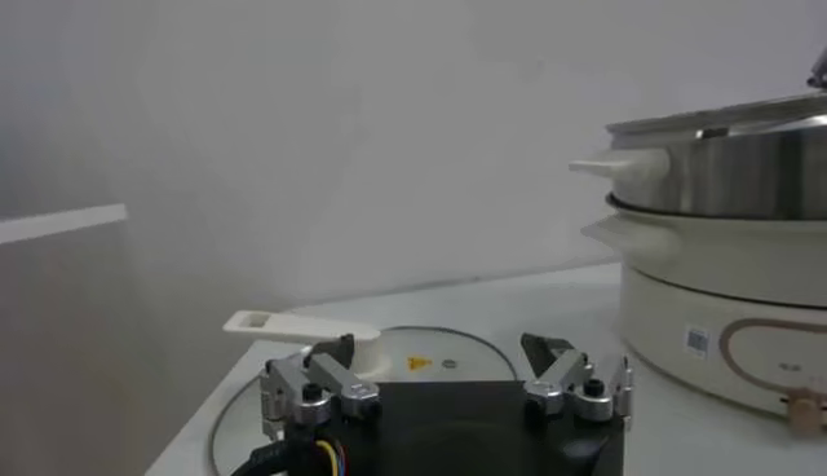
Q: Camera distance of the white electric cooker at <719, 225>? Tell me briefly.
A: Maybe 28.3 cm.
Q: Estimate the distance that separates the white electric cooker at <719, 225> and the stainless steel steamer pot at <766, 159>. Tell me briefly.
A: Estimated: 4.8 cm.
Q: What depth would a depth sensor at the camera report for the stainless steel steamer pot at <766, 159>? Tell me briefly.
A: Its depth is about 25.9 cm.
